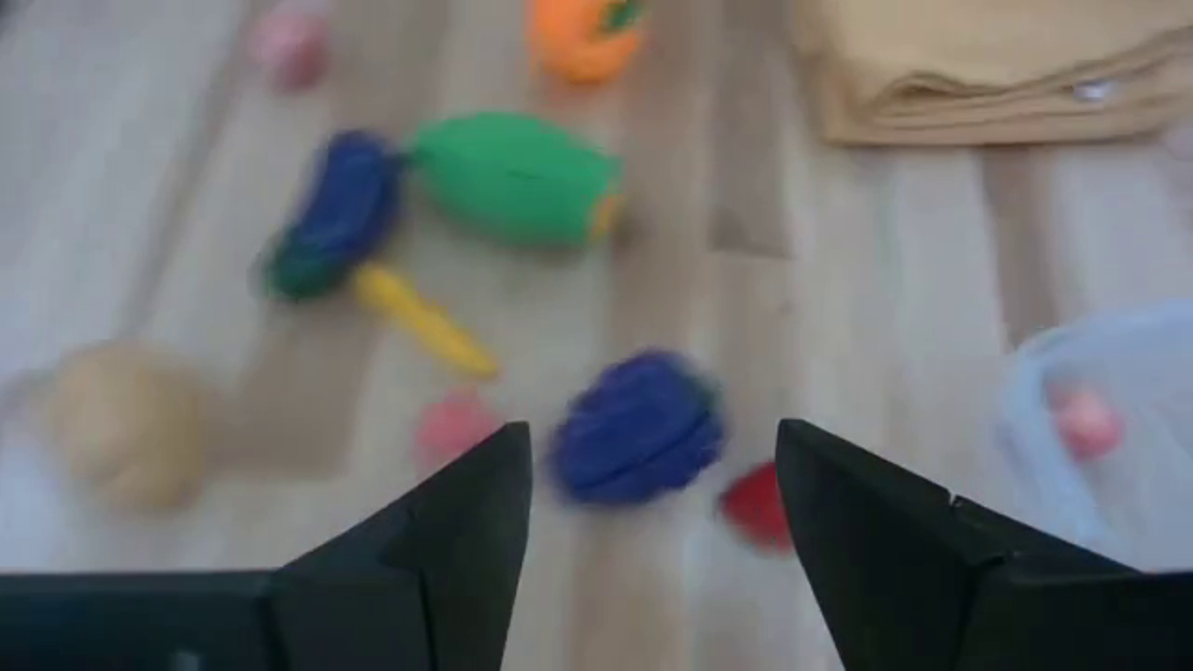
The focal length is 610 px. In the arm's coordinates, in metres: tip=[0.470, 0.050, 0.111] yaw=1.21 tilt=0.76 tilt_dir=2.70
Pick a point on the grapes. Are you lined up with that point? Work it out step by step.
Grapes: pixel (638, 427)
Spot straight below the gripper: (602, 519)
Gap right in the picture: about 0.008 m
Gap up in the picture: about 0.024 m
Picture right, in the arm's axes = (cos(yaw), sin(yaw)) = (cos(1.21), sin(1.21)) = (0.353, 0.936)
Picture up, in the arm's axes = (-sin(yaw), cos(yaw)) = (-0.936, 0.353)
Move = gap right * picture right + gap up * picture up = 0.008 * (0.353, 0.936) + 0.024 * (-0.936, 0.353) = (-0.020, 0.016) m
New position = tip + move = (0.470, 0.050) + (-0.020, 0.016) = (0.450, 0.066) m
Length of the move = sqrt((-0.020)^2 + 0.016^2) = 0.026 m
Lined up (within 0.02 m)? 0.026 >= 0.02, so no
